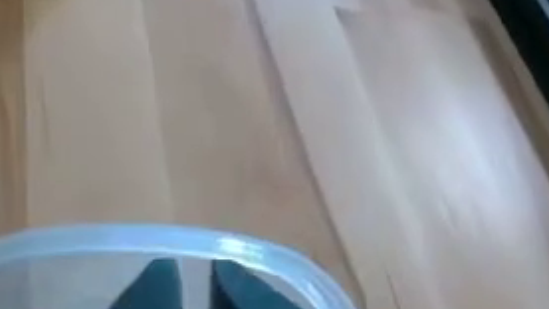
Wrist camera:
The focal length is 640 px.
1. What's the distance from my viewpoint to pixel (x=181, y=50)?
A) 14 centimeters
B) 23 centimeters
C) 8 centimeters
B
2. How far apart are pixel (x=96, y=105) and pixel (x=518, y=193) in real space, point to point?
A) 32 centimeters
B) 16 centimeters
B
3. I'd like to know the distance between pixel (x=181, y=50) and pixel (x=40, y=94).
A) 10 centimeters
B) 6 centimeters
B
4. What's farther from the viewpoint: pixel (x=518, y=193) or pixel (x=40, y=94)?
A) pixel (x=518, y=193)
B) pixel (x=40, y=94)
A
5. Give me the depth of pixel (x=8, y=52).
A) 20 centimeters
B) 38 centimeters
A
